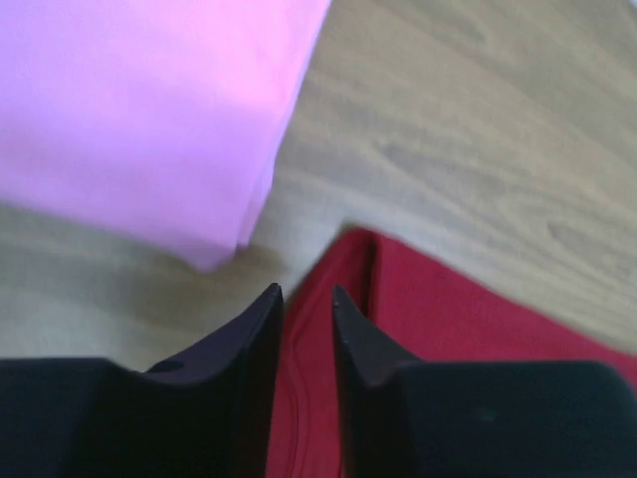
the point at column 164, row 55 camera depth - 127 millimeters.
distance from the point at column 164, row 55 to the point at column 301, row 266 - 99 millimeters.
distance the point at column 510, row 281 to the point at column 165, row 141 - 196 millimeters.
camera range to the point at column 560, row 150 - 223 millimeters.
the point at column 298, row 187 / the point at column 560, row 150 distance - 159 millimeters.
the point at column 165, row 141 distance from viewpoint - 131 millimeters.
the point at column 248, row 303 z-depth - 174 millimeters.
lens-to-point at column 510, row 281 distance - 225 millimeters.
